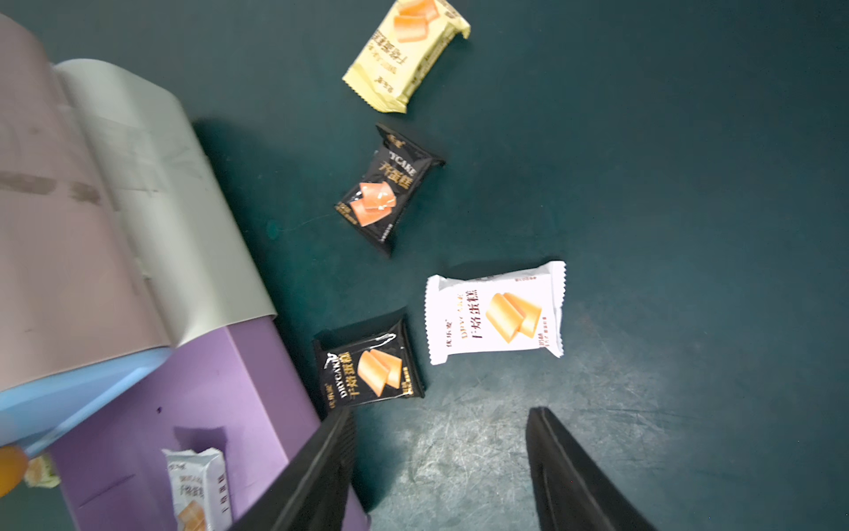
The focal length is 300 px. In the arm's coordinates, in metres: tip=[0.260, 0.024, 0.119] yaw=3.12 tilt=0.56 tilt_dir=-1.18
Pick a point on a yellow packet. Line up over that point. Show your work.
Yellow packet: at (403, 54)
Going straight down, the gripper lands at: (474, 355)
Gap right in the image ≈ -0.045 m
Gap up in the image ≈ 0.186 m
Image right, in the arm's axes = (cos(yaw), sin(yaw)) = (cos(3.12), sin(3.12)) = (-1.000, 0.022)
Image up, in the arm's axes = (-sin(yaw), cos(yaw)) = (-0.022, -1.000)
Move = gap right · image right + gap up · image up = -0.045 · (-1.000, 0.022) + 0.186 · (-0.022, -1.000) = (0.041, -0.187) m
Target = tip + move = (0.260, 0.024) + (0.041, -0.187) = (0.301, -0.163) m
Length of the move = √(0.041² + (-0.187)²) = 0.191 m
Lined up before moving (within 0.02 m)? 0.191 ≥ 0.02, so no
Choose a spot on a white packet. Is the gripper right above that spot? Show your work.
White packet: at (494, 313)
Going straight down, the gripper lands at: (474, 355)
Gap right in the image ≈ 0.013 m
Gap up in the image ≈ 0.025 m
Image right, in the arm's axes = (cos(yaw), sin(yaw)) = (cos(3.12), sin(3.12)) = (-1.000, 0.022)
Image up, in the arm's axes = (-sin(yaw), cos(yaw)) = (-0.022, -1.000)
Move = gap right · image right + gap up · image up = 0.013 · (-1.000, 0.022) + 0.025 · (-0.022, -1.000) = (-0.014, -0.025) m
Target = tip + move = (0.260, 0.024) + (-0.014, -0.025) = (0.246, -0.001) m
Length of the move = √((-0.014)² + (-0.025)²) = 0.029 m
Lined up (within 0.02 m)? 0.029 ≥ 0.02, so no
